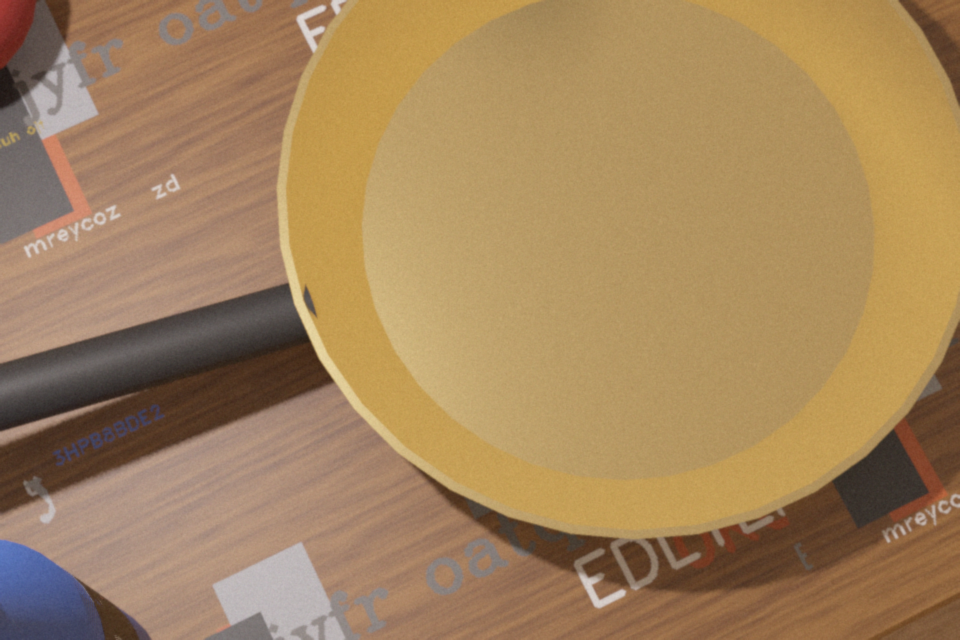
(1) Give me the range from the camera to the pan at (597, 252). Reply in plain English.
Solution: Roughly 70 centimeters from the viewpoint.
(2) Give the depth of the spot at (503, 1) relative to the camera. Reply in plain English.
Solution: Its depth is about 72 centimeters.
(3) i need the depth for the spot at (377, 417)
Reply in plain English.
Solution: Around 65 centimeters.
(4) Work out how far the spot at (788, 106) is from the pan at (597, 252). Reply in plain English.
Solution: Best guess: 9 centimeters.
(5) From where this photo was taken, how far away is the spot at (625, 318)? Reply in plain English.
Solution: I'd estimate 70 centimeters.
